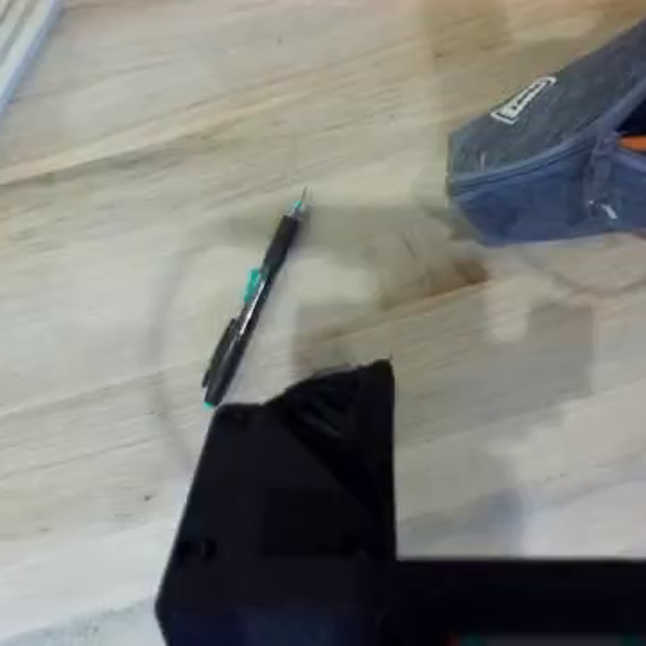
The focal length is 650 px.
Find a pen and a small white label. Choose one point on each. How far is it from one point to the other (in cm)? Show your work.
Pen: pixel (241, 329), depth ≈ 40.8 cm
Small white label: pixel (506, 113), depth ≈ 37.9 cm
Gap in the image plane ≈ 20.4 cm
Depth gap = 40.8 − 37.9 = 2.9 cm
Distance = √(gap in the image plane² + depth gap²) = √(20.4² + 2.9²) = 20.6 cm
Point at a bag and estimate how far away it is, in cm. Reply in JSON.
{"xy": [548, 182], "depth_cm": 34.8}
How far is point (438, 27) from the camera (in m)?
0.41
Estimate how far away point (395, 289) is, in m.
0.42
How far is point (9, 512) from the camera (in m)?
0.41
